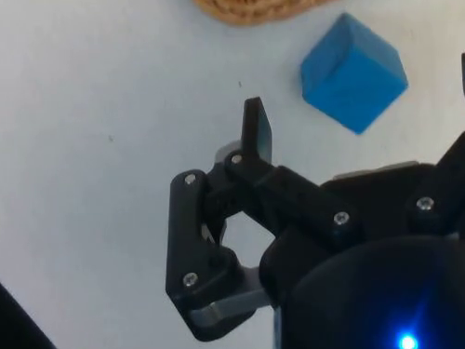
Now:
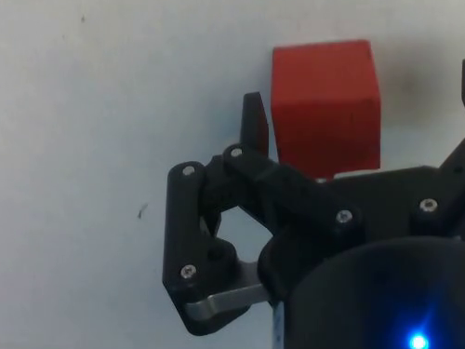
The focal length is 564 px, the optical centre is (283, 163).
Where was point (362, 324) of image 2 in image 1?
on the gripper
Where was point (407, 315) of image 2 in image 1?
on the gripper
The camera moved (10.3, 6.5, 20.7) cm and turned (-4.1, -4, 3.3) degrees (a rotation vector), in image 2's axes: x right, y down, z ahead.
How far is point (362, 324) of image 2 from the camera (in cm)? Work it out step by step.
Match in image 1: it moves with the camera, so can't triangulate
Depth by eye ~ 10.7 cm
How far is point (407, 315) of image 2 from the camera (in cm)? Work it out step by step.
Match in image 1: it moves with the camera, so can't triangulate
Depth by eye ~ 10.6 cm
